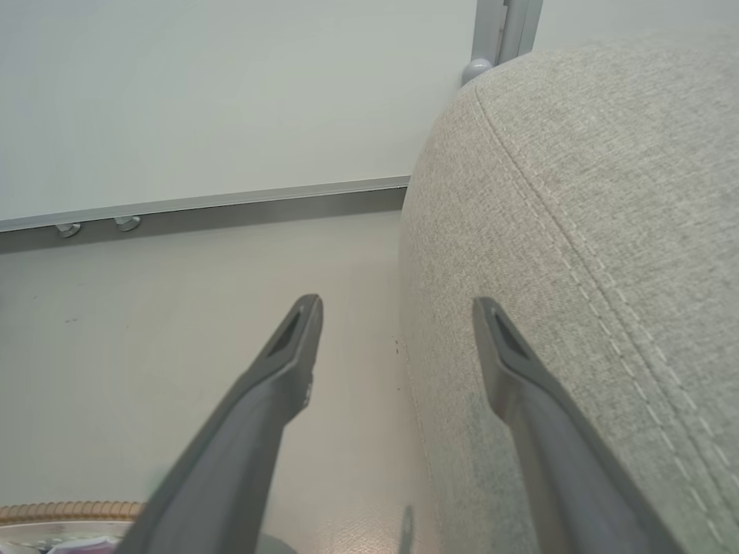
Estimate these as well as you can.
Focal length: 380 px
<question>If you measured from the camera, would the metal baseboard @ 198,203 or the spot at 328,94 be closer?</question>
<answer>That's the spot at 328,94.</answer>
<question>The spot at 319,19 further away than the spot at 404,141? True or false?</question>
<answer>false</answer>
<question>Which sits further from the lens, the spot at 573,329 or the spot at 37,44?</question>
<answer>I'd go with the spot at 37,44.</answer>
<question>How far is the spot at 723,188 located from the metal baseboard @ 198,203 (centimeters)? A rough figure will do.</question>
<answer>Best guess: 58 centimetres.</answer>
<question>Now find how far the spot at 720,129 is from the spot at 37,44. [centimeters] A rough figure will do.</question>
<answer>My estimate is 59 centimetres.</answer>
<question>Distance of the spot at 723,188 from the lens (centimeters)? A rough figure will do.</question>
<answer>It's about 11 centimetres away.</answer>
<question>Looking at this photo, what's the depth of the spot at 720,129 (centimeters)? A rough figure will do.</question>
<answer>About 12 centimetres.</answer>
